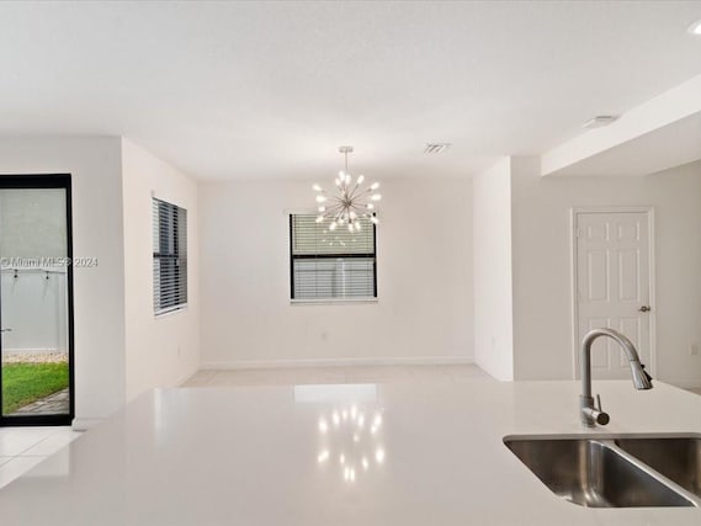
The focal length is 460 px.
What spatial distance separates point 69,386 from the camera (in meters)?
4.11

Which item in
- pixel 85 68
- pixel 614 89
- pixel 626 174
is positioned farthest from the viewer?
pixel 626 174

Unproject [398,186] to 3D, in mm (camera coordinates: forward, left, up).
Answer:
(6492, -674, 1079)

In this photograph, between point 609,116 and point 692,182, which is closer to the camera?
point 609,116

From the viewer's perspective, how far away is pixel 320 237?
6485 millimetres

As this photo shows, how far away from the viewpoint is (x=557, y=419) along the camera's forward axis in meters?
1.54

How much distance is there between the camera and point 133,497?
1.03m

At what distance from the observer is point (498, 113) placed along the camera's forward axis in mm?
3709

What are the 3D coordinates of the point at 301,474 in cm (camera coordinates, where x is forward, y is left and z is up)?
(113, 12, -52)

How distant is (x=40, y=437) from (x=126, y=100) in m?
2.96

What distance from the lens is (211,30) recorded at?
7.45 ft

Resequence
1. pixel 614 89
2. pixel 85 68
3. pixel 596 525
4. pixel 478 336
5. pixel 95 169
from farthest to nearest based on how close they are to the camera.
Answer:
pixel 478 336 > pixel 95 169 > pixel 614 89 > pixel 85 68 > pixel 596 525

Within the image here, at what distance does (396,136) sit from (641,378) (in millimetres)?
3384

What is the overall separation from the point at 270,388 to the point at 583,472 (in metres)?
1.17

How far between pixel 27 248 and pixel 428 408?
4169mm

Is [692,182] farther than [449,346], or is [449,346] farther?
[449,346]

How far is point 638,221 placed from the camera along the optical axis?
208 inches

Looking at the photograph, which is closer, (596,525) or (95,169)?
(596,525)

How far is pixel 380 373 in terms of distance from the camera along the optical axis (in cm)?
598

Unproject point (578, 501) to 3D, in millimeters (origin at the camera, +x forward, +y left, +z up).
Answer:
(1409, -688, -723)

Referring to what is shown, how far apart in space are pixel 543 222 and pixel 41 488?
5130 mm

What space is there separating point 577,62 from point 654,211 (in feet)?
10.8

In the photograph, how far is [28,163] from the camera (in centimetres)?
407
